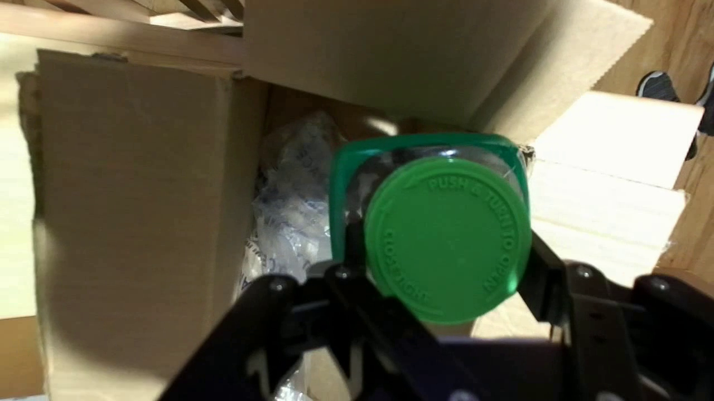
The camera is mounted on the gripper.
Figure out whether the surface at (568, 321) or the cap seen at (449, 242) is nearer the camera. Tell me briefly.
Looks like the surface at (568, 321).
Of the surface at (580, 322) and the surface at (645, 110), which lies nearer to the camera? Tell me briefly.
That would be the surface at (580, 322).
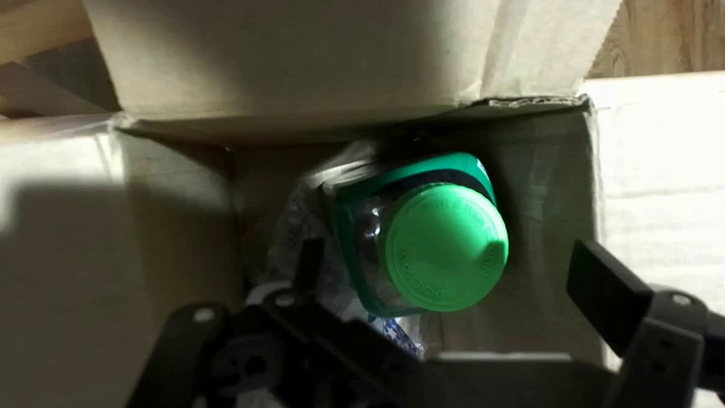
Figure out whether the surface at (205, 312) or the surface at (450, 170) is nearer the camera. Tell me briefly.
Looks like the surface at (205, 312).
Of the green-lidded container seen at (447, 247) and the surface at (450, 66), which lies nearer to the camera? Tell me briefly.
That would be the surface at (450, 66).
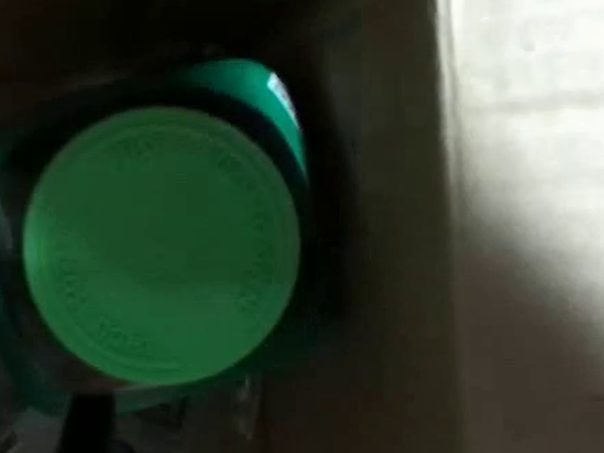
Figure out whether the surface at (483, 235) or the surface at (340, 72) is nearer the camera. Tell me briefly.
Looks like the surface at (483, 235).
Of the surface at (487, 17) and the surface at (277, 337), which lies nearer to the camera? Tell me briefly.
That would be the surface at (487, 17).
